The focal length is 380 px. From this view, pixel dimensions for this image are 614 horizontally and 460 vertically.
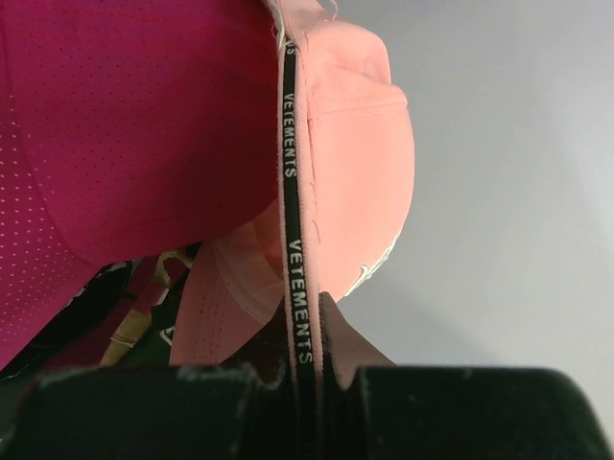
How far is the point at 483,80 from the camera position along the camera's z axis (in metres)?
0.518

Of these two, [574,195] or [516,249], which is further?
[516,249]

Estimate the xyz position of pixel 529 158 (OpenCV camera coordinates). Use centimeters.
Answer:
(31.8, -11.0, 54.2)

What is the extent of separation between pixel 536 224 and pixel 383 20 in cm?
38.5

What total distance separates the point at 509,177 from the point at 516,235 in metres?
0.099

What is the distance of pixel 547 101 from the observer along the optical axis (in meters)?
0.501

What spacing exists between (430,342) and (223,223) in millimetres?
656

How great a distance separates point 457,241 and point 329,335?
60.5 cm

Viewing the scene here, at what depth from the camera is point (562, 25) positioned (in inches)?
18.08

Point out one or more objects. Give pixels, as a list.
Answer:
- magenta brim (124,125)

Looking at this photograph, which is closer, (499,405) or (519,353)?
(499,405)

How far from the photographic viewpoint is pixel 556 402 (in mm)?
30

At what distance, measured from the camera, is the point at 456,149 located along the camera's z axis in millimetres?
573

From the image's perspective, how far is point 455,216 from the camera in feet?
2.036

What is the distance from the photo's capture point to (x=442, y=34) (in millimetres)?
511

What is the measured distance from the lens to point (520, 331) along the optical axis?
672 mm

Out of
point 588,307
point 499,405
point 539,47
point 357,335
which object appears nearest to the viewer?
point 499,405

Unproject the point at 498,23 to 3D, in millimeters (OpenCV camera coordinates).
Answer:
(243, -274, 482)
